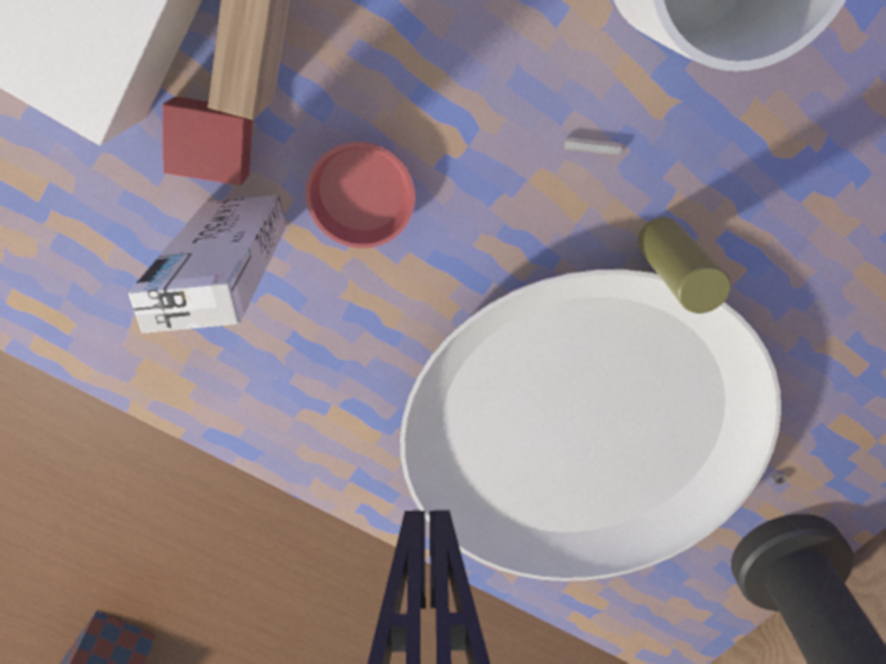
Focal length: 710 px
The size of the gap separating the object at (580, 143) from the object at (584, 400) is 6.7 cm.
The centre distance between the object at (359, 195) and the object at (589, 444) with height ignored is 22.7 cm.
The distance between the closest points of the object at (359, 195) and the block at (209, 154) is 3.5 cm.
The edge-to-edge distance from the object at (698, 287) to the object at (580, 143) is 4.8 cm.
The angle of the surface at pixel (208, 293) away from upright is 89 degrees.
